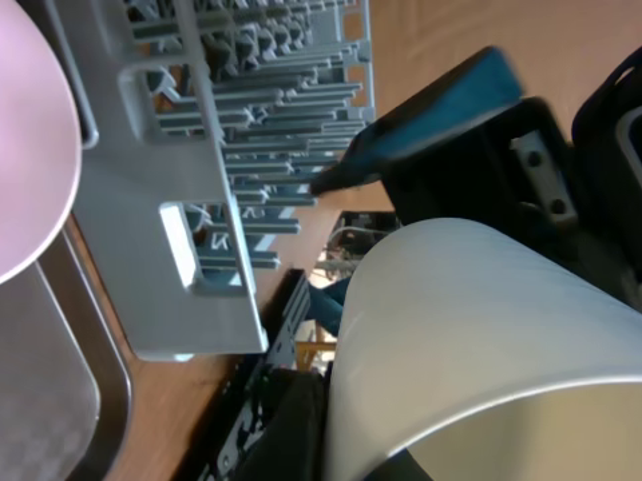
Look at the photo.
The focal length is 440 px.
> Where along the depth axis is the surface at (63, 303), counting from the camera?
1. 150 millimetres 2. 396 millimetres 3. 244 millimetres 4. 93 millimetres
3. 244 millimetres
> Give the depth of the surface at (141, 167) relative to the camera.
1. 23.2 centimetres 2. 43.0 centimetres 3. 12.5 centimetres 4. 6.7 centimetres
1. 23.2 centimetres
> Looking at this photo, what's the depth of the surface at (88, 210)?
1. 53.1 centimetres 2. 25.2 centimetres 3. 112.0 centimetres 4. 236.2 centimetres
2. 25.2 centimetres
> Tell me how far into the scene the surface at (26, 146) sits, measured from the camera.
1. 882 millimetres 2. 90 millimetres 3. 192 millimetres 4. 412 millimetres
3. 192 millimetres
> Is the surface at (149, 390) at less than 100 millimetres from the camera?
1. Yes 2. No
2. No
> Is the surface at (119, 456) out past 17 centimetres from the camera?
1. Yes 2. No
1. Yes
